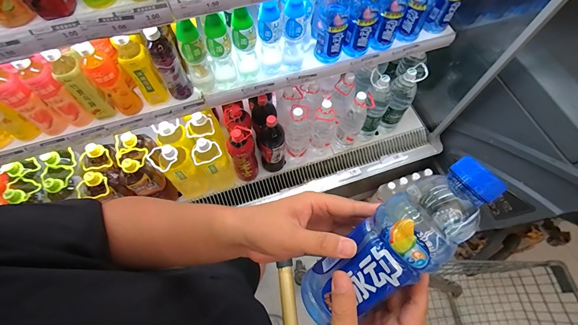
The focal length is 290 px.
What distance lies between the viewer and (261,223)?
0.280 metres

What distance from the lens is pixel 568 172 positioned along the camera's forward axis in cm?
83.5

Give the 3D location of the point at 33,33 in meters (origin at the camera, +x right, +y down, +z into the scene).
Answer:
(-0.473, -0.238, 0.531)

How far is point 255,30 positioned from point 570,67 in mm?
910

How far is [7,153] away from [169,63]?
1.705 ft

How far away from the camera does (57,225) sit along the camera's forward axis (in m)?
0.295

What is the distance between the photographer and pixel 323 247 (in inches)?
10.12

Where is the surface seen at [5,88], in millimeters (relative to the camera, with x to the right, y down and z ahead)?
(-631, -165, 642)

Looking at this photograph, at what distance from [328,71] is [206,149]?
0.459 m

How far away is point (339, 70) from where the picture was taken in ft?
3.060

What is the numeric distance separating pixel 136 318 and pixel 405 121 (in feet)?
3.976

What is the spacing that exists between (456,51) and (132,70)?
1097 mm

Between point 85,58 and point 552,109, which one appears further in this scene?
point 552,109

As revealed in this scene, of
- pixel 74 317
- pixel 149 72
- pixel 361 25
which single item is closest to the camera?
pixel 74 317

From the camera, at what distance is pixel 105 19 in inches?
21.72

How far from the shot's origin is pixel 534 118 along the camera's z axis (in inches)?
35.14

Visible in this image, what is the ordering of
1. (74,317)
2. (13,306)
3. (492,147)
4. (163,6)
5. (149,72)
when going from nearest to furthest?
1. (13,306)
2. (74,317)
3. (163,6)
4. (149,72)
5. (492,147)

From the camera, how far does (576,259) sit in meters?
1.541

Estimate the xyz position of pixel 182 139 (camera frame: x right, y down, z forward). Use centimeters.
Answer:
(-35.1, -7.7, 94.5)

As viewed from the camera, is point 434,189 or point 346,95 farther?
point 346,95

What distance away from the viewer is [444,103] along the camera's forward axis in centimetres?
129.1

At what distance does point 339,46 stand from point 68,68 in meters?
0.707

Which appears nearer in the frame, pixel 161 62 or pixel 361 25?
pixel 161 62
